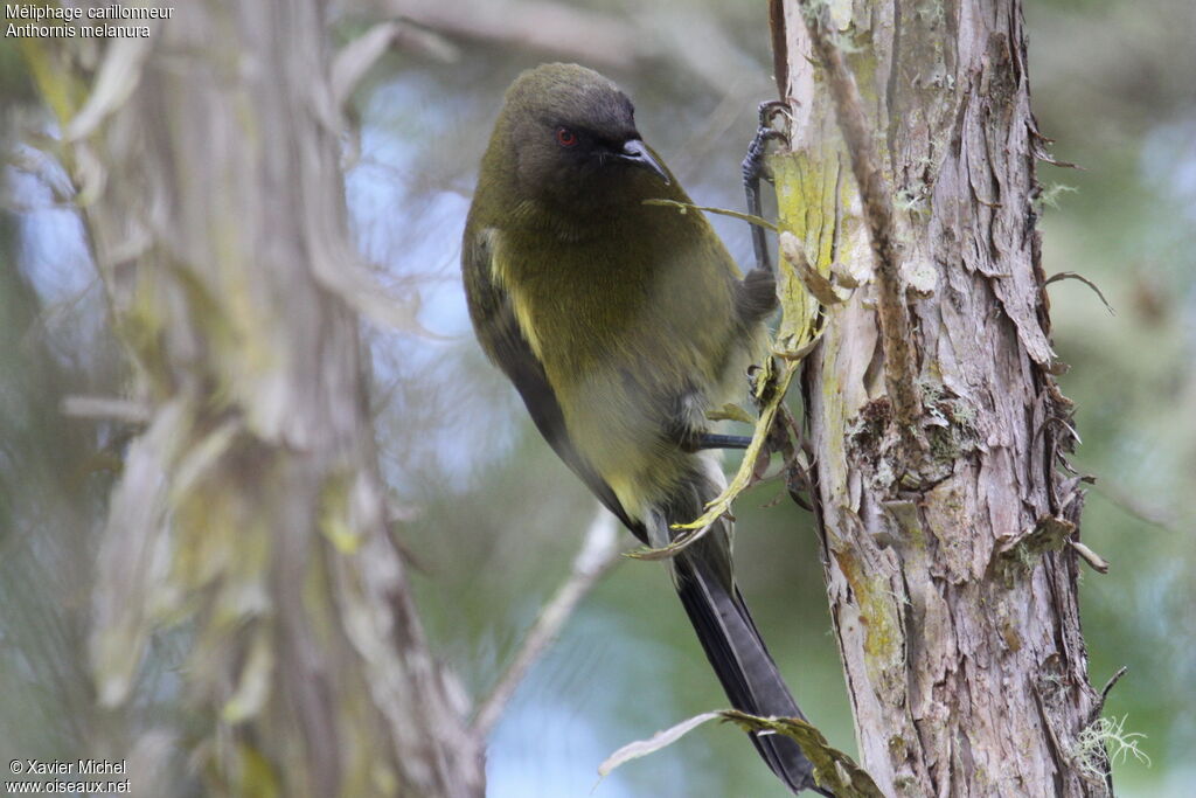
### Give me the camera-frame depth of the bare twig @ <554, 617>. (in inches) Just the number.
19.2

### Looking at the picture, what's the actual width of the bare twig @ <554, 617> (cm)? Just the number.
0.7

